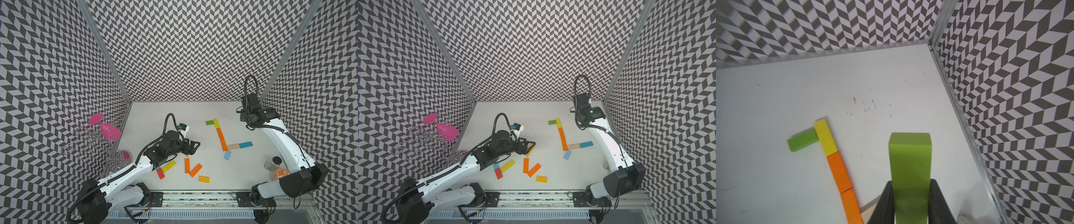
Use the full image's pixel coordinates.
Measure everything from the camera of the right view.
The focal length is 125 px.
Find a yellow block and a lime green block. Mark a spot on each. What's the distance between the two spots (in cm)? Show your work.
Yellow block: pixel (826, 136), depth ≈ 32.4 cm
Lime green block: pixel (910, 158), depth ≈ 7.3 cm
Offset in the image plane ≈ 20.2 cm
Depth offset = 32.4 − 7.3 = 25.1 cm
Straight-line distance = √(offset in the image plane² + depth offset²) = √(20.2² + 25.1²) = 32.2 cm
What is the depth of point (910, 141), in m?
0.072
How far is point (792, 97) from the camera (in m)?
0.343
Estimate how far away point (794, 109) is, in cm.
33.3
